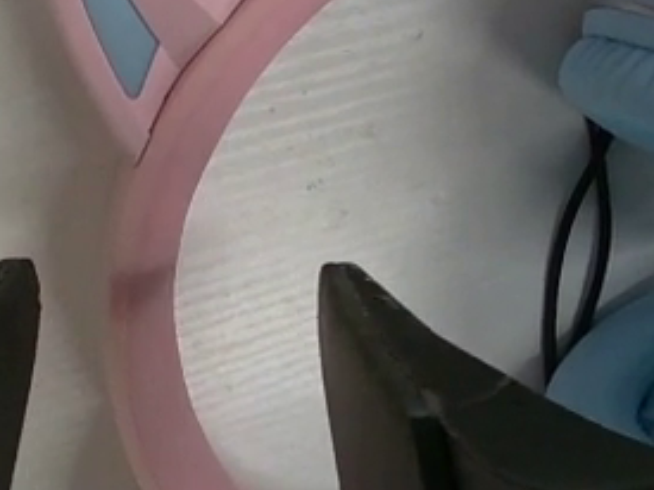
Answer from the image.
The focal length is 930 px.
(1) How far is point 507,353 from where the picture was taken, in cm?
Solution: 23 cm
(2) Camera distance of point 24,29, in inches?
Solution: 6 in
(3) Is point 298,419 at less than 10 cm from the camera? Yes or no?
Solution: no
